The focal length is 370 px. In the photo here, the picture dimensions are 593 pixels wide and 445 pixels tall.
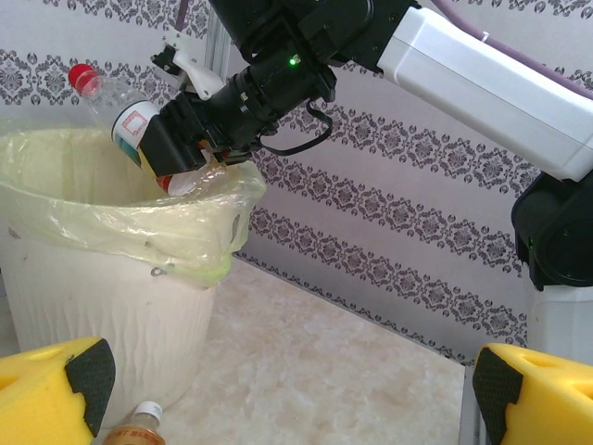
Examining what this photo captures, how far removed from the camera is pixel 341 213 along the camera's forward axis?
0.771m

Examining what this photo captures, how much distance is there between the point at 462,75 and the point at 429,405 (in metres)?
0.488

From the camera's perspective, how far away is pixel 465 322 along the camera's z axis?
27.83 inches

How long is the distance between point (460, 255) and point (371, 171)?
0.229m

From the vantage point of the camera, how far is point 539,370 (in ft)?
0.242

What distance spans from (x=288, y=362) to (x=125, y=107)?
43.2 cm

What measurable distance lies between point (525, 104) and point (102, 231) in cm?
34.4

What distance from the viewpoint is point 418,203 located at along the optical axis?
68.8 centimetres

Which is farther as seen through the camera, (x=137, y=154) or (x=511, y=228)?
(x=511, y=228)

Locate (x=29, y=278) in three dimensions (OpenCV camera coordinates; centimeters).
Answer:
(-23.9, 4.8, 32.9)

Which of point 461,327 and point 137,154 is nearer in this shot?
point 137,154

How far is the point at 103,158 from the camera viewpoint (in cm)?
50.3

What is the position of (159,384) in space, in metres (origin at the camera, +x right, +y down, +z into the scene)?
(-0.154, 0.188, 0.428)

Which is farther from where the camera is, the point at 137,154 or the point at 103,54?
the point at 103,54

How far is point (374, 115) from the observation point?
68.0 cm

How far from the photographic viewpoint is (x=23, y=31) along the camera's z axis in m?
0.486

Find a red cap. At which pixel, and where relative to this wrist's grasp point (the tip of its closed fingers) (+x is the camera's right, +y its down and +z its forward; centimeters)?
(82, 76), offset (-24.0, -20.6, 32.1)

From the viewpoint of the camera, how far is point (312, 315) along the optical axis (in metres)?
0.703
